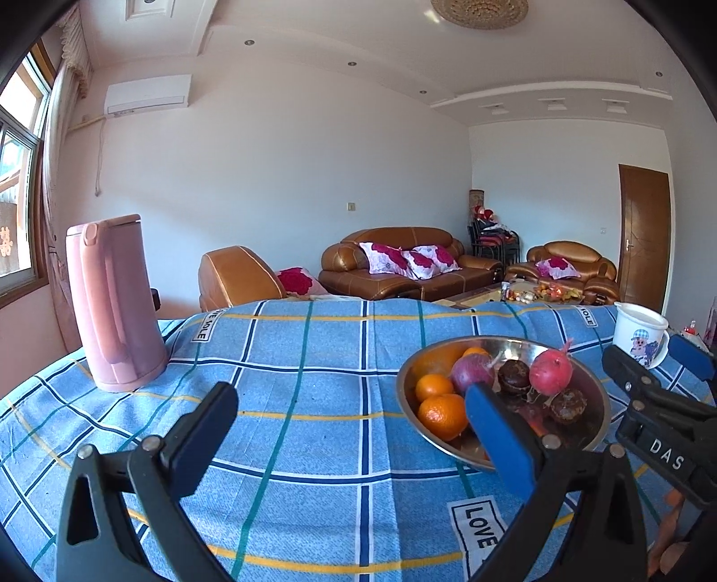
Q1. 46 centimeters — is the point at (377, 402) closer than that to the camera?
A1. yes

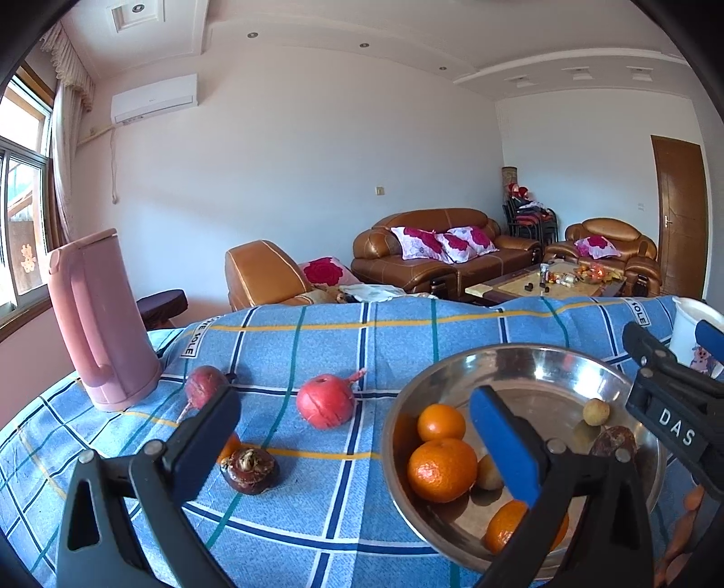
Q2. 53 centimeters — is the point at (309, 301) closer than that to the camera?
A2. no

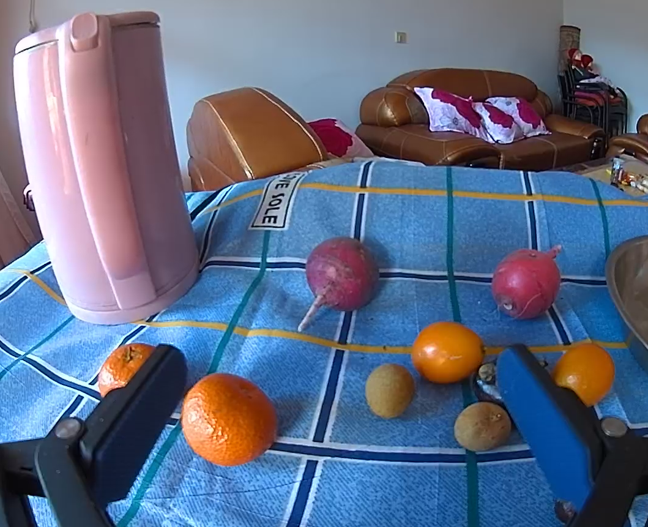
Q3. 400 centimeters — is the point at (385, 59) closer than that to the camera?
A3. yes

